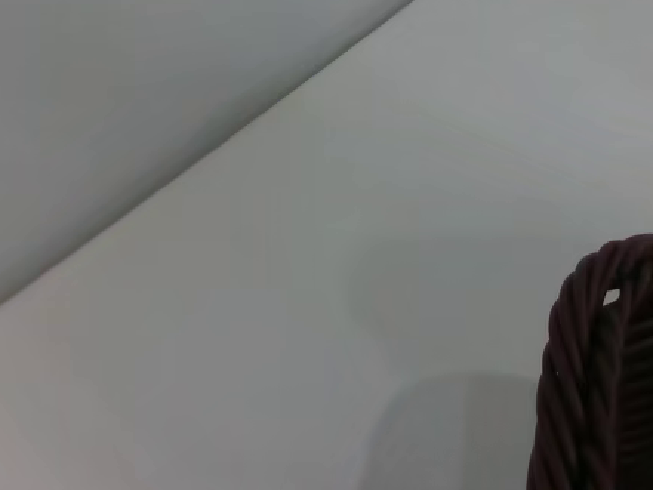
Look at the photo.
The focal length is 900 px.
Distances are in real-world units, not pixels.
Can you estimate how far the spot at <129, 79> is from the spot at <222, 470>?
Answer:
Roughly 13.9 cm.
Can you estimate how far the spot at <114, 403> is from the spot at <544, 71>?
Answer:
Roughly 22.0 cm.
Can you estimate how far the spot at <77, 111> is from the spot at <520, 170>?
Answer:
Roughly 16.4 cm.
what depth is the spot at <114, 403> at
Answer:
The depth is 30.4 cm.
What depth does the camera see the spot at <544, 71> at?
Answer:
Approximately 38.2 cm.
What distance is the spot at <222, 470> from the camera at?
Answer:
Roughly 27.9 cm from the viewpoint.
